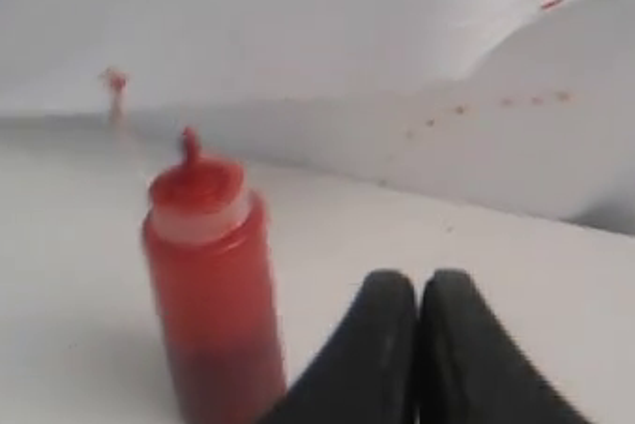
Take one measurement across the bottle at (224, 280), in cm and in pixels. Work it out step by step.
Real size ~ 6.9 cm
Edges: (154, 289), (273, 275)
Size in the image = sqrt((273 - 154)**2 + (289 - 275)**2) = 120 px
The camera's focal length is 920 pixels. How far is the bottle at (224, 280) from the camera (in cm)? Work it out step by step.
Depth = focal length * real size / size in the image = 920 * 6.9 / 120 = 52.9 cm
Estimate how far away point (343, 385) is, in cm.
8.6
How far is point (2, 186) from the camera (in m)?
0.833
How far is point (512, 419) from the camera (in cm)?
7.9
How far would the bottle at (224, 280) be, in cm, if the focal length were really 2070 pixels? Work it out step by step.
Depth = focal length * real size / size in the image = 2070 * 6.9 / 120 = 119.0 cm
